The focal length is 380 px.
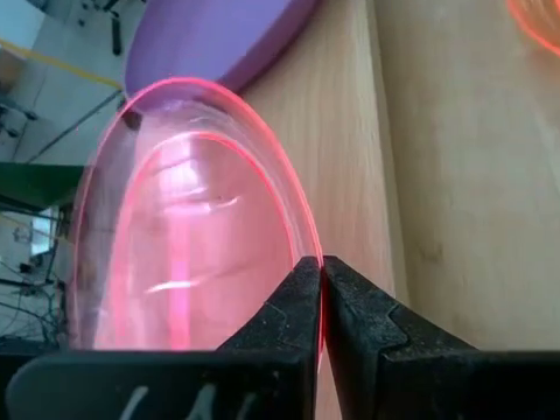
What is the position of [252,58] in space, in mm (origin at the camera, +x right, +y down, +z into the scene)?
(-15, -83, 209)

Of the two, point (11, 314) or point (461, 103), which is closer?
point (461, 103)

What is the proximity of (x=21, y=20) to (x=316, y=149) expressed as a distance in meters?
5.75

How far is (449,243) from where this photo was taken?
0.510ft

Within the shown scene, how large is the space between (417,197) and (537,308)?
65mm

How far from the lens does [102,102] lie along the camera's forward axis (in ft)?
10.27

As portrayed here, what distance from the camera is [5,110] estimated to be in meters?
3.93

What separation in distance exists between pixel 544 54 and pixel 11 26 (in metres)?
5.69

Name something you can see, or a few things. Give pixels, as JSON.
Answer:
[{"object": "small translucent pink plastic plate", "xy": [184, 222]}]

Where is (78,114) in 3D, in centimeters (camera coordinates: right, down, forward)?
(-182.5, -86.2, 344.7)

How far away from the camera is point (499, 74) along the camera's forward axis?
0.547 ft

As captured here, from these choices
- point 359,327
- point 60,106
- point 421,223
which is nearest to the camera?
point 359,327

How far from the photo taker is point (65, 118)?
365.3cm

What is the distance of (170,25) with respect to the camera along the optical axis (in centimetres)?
31.6

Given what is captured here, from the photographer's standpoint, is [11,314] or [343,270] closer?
[343,270]

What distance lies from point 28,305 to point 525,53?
110.60 inches

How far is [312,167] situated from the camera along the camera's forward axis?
162 mm

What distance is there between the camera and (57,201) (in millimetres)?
2610
